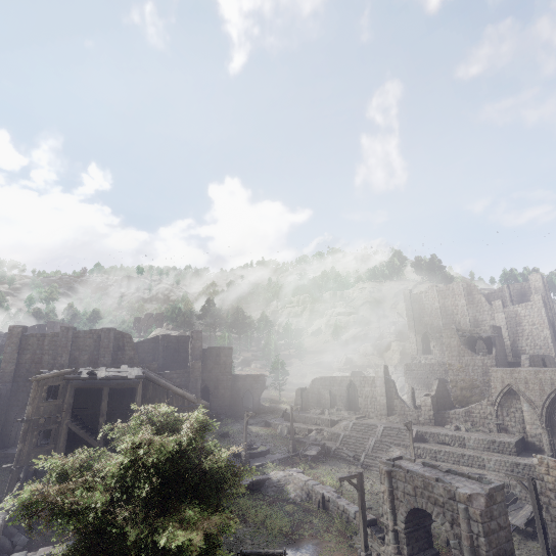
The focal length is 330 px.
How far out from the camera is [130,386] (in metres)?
25.7

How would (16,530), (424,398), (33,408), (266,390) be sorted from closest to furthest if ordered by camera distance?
(16,530) < (33,408) < (424,398) < (266,390)

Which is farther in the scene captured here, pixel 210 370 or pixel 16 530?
pixel 210 370

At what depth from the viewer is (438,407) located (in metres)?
38.1

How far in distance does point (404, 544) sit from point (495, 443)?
16.6 meters

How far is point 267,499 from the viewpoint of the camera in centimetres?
2582

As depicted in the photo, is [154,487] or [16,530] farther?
[16,530]

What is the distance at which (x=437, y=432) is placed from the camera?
106ft

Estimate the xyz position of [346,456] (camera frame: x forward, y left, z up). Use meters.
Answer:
(34.44, -7.20, -18.45)

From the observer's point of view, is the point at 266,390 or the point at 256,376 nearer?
the point at 256,376

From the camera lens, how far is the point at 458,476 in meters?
17.2

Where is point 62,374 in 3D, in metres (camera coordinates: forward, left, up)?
(24.19, 15.34, -6.91)

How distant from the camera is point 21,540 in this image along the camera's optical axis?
63.7ft

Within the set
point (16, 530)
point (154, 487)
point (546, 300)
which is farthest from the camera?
point (546, 300)

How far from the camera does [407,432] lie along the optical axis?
34.1 m

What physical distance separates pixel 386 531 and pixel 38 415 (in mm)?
23314

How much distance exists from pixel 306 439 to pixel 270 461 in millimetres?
8643

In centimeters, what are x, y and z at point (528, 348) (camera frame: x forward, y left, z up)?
(4642, -3613, -1011)

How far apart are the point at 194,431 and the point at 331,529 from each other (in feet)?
50.4

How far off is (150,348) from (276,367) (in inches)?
1005

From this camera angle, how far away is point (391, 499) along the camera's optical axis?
1857cm

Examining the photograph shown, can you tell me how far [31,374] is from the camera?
120 ft

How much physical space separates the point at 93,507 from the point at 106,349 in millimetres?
31777
